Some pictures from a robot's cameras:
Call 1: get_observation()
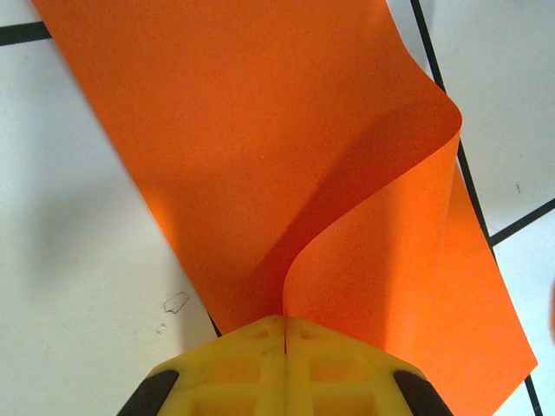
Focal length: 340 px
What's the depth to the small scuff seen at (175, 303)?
The depth is 86 mm.

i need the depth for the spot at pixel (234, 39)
Its depth is about 92 mm.

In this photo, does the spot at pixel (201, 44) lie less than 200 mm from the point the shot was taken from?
Yes.

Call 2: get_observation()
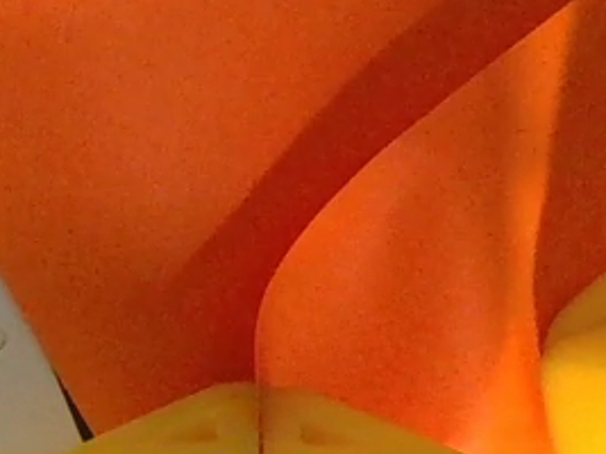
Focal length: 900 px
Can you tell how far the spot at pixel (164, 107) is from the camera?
The spot at pixel (164, 107) sits about 90 mm away.

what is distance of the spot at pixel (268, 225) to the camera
96 mm, roughly.

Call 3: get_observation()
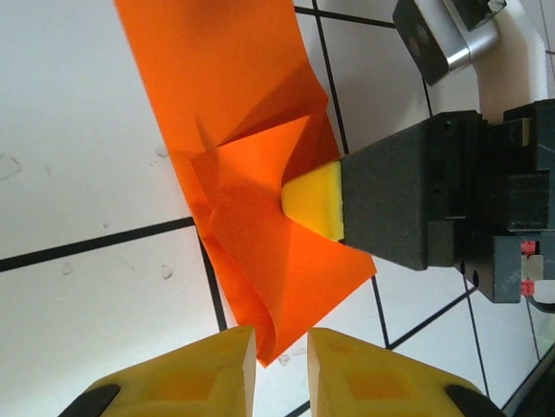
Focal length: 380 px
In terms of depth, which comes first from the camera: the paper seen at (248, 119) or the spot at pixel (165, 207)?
The spot at pixel (165, 207), I think.

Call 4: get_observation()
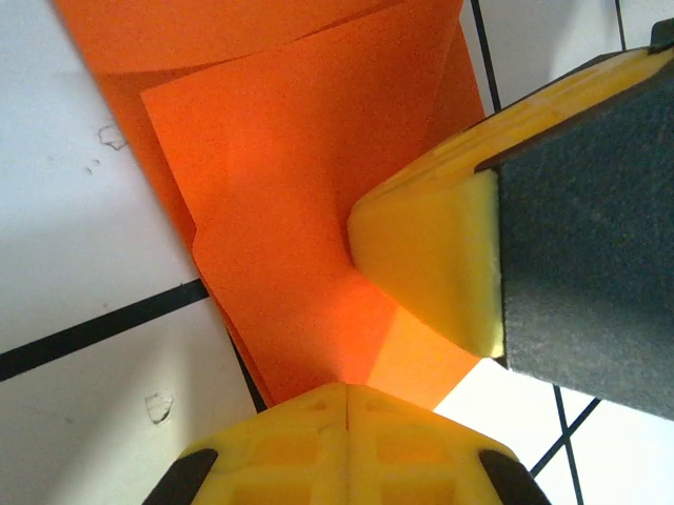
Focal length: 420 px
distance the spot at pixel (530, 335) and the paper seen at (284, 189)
Roughly 54 mm.

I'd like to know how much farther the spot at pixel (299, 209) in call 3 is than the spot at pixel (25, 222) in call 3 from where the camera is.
by 53 mm

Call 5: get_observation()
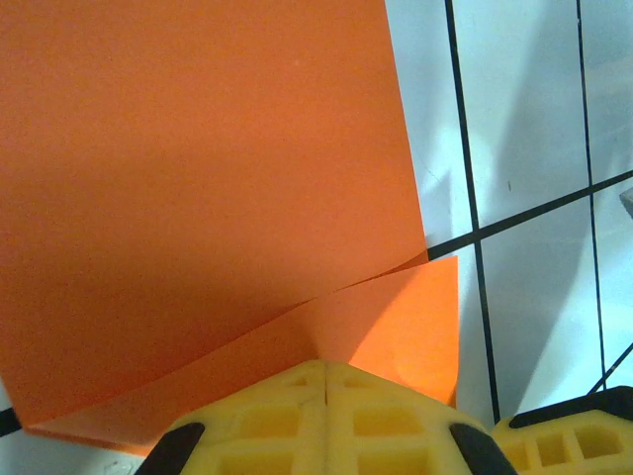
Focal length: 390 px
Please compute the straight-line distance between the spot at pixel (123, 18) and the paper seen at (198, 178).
They're about 31 mm apart.

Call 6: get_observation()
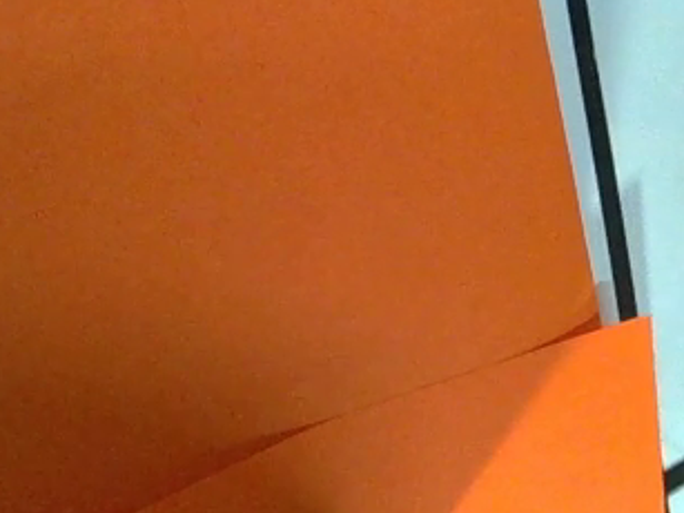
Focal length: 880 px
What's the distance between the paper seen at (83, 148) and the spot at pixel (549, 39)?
Approximately 63 mm.

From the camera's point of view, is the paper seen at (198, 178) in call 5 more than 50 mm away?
Yes.

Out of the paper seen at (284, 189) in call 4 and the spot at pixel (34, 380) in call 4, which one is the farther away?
My answer is the paper seen at (284, 189) in call 4.

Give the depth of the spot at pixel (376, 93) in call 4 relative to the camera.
It's 99 mm away.

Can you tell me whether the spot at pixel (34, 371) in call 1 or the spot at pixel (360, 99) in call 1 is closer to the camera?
Pretty sure it's the spot at pixel (34, 371) in call 1.

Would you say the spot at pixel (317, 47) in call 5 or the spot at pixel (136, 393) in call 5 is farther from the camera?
My answer is the spot at pixel (317, 47) in call 5.

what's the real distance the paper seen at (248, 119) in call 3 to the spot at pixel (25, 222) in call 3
That's roughly 101 mm.

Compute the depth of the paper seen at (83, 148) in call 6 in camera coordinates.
79 mm, roughly.

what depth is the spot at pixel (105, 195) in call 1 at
About 81 mm.

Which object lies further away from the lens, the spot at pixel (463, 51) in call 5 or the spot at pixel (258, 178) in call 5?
The spot at pixel (463, 51) in call 5, by depth.

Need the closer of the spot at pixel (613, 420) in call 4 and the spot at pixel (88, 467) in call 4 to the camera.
It looks like the spot at pixel (88, 467) in call 4 is nearer.

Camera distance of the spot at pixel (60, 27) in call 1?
I'd estimate 77 mm.

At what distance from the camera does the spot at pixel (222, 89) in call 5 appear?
I'd estimate 80 mm.

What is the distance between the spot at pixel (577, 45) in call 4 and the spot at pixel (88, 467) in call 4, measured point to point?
They're about 197 mm apart.

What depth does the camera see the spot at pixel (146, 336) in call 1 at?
Looks like 83 mm.

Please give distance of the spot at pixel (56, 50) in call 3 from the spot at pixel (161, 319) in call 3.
It's about 106 mm.

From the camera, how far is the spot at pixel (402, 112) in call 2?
Somewhere near 101 mm.

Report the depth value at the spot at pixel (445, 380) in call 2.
About 103 mm.

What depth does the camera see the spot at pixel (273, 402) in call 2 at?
Around 88 mm.

